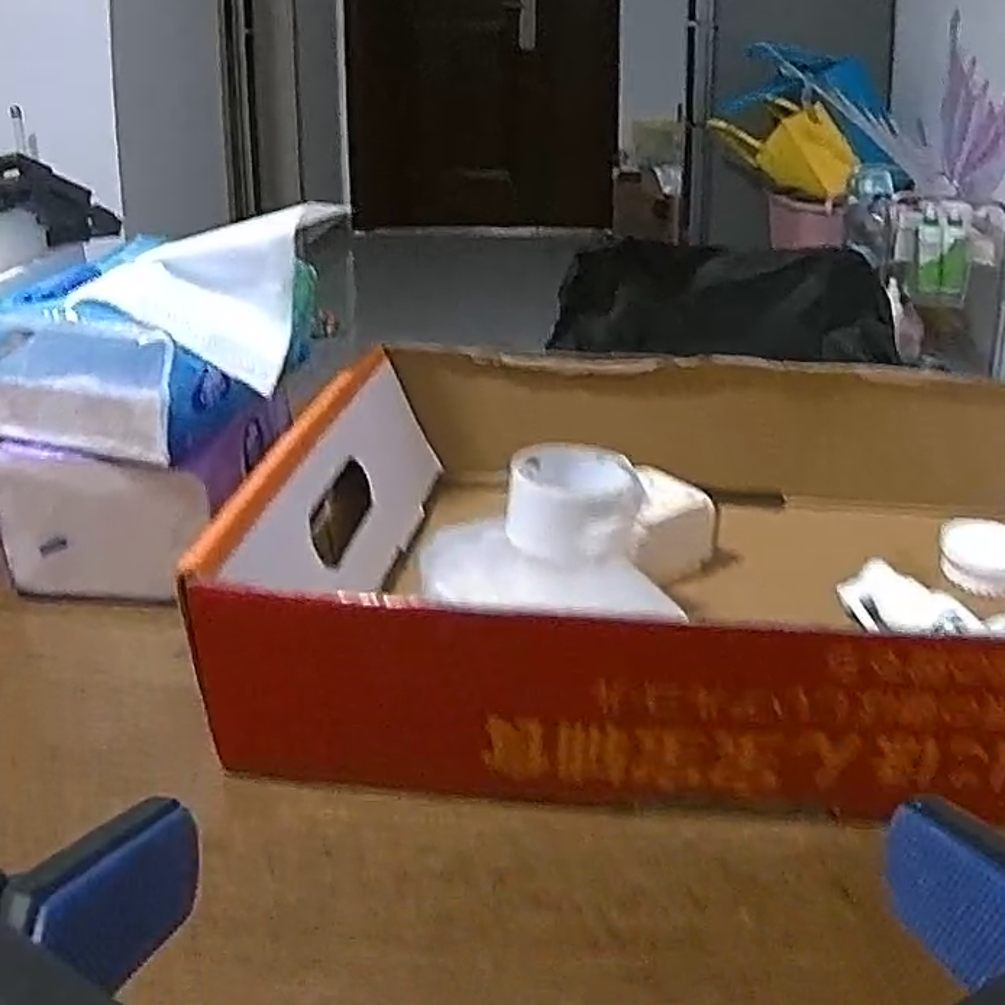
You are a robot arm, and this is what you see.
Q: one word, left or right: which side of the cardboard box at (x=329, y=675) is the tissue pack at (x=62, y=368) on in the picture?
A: left
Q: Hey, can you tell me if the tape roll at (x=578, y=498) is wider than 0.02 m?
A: Yes.
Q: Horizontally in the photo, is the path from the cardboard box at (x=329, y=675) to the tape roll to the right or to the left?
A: right
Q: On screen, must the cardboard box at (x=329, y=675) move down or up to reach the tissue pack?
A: up
